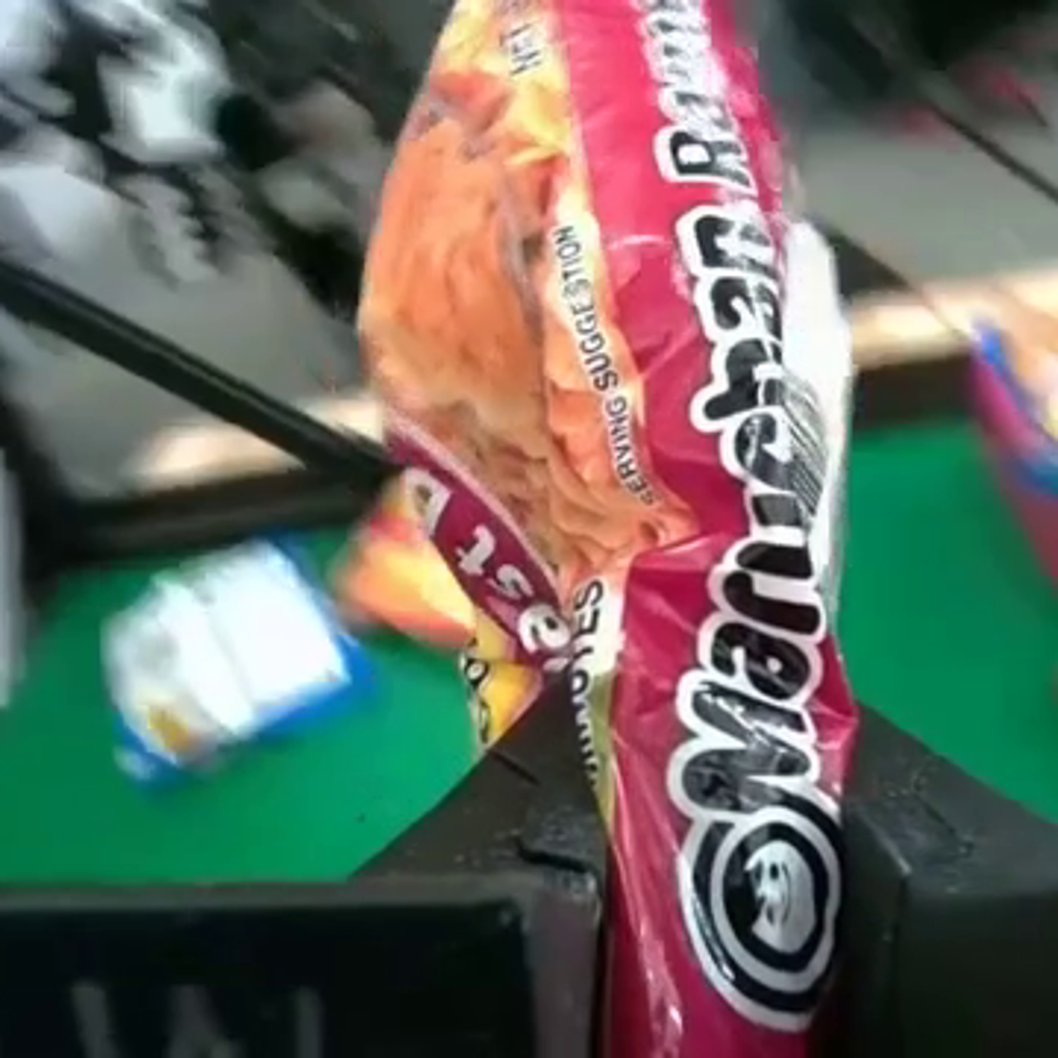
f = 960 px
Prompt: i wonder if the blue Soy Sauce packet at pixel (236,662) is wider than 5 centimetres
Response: yes

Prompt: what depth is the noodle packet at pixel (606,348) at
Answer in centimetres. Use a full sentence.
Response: The noodle packet at pixel (606,348) sits 8.2 centimetres from the camera.

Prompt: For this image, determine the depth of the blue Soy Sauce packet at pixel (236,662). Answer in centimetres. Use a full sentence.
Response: Relative to the camera, the blue Soy Sauce packet at pixel (236,662) sits at a depth of 47.5 centimetres.

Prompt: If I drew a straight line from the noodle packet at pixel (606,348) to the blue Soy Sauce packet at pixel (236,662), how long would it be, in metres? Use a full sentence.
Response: The noodle packet at pixel (606,348) and the blue Soy Sauce packet at pixel (236,662) are 0.443 metres apart.

